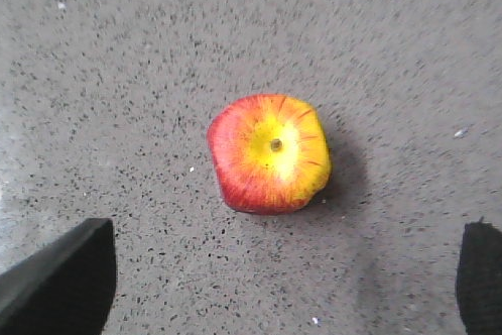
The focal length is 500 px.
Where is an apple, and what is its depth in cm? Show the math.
Location: (269, 153)
Opposite edges: (255, 95), (285, 212)
Apparent size = sqrt((285 - 255)**2 + (212 - 95)**2) = 121 px
Real size ~ 6.3 cm
Distance from the camera = focal length * real size / apparent size = 500 * 6.3 / 121 = 26.0 cm
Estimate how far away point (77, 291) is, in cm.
9.7
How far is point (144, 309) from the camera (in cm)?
28.3
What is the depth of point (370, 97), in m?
0.338
